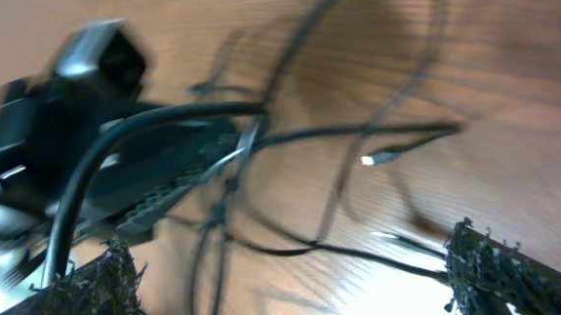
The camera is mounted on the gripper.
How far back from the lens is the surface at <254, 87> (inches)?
~14.9 in

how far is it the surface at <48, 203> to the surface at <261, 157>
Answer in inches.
~9.1 in

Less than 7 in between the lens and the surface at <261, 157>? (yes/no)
no

